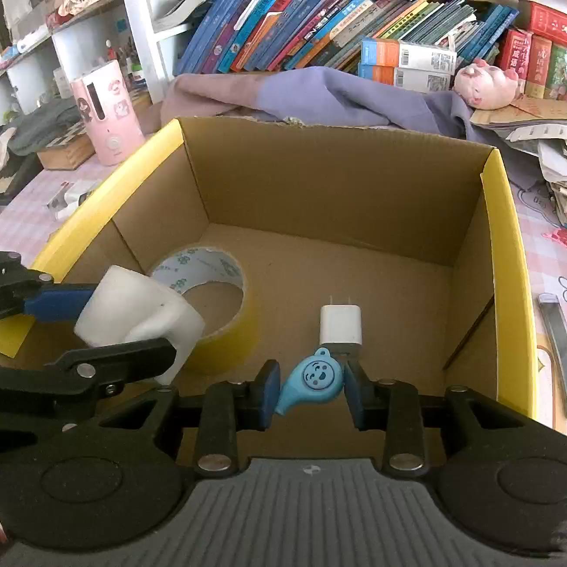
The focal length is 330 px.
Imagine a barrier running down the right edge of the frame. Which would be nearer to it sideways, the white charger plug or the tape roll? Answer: the white charger plug
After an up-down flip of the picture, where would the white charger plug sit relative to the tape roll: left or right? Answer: right
